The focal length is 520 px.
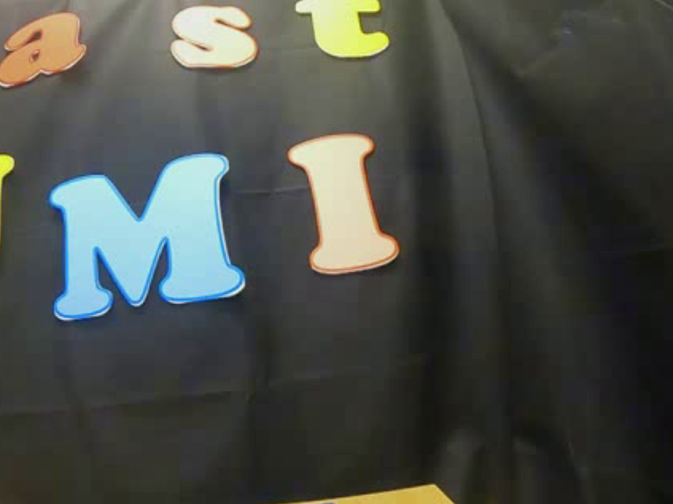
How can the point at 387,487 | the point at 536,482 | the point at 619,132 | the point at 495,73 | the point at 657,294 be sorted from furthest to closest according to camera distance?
the point at 495,73, the point at 387,487, the point at 536,482, the point at 619,132, the point at 657,294

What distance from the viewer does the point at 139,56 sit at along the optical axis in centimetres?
100.7

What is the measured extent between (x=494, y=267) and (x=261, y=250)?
1.414 feet

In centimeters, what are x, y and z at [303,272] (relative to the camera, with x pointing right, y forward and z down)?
(-5.9, 92.7, 4.1)

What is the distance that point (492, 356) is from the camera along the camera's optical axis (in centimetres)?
92.3

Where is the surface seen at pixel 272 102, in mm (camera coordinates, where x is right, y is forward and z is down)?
(-119, 1017, -351)

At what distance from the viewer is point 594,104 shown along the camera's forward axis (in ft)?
2.17

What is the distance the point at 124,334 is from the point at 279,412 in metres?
0.32

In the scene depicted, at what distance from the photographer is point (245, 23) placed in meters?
1.07

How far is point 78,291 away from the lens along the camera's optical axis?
85.9 centimetres

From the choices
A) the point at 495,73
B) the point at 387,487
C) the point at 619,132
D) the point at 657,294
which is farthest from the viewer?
the point at 495,73

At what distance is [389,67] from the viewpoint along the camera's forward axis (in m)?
1.08

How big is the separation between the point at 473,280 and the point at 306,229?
32.6cm

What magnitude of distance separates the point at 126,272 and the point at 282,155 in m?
0.39

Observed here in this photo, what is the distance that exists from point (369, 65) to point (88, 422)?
99.9cm

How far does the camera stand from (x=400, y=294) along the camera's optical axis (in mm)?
949

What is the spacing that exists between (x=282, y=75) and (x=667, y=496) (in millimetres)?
1078

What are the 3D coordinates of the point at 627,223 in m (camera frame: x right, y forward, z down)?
(0.390, 0.625, -0.060)

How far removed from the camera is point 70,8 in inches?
40.67

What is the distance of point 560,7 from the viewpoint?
68.4 centimetres

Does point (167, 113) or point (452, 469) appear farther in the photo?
point (167, 113)

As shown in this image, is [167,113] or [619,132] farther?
[167,113]

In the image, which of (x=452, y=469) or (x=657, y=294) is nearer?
(x=657, y=294)
